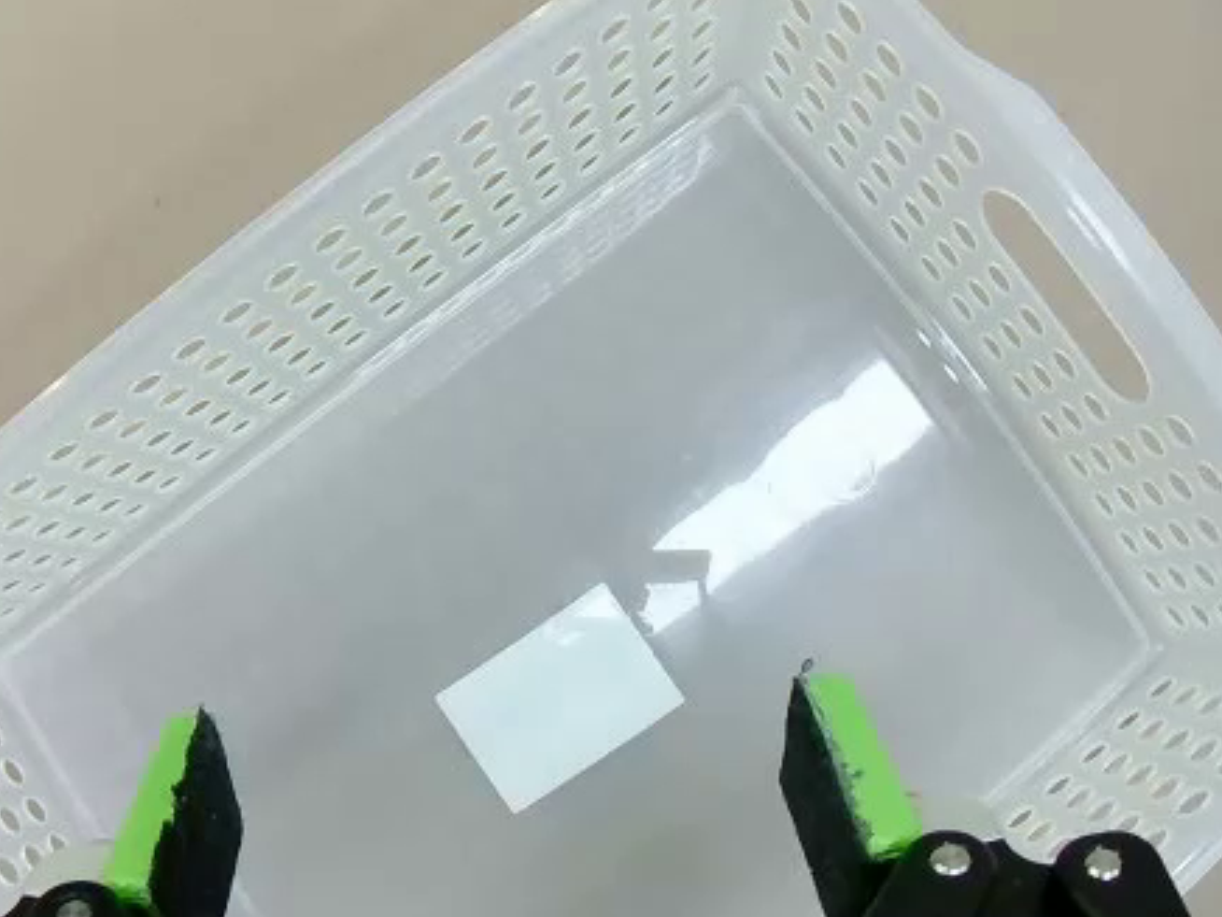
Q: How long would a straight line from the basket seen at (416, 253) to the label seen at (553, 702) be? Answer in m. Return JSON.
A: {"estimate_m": 0.111}
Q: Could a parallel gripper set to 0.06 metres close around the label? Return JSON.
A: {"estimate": true}
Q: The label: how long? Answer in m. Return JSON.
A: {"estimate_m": 0.050}
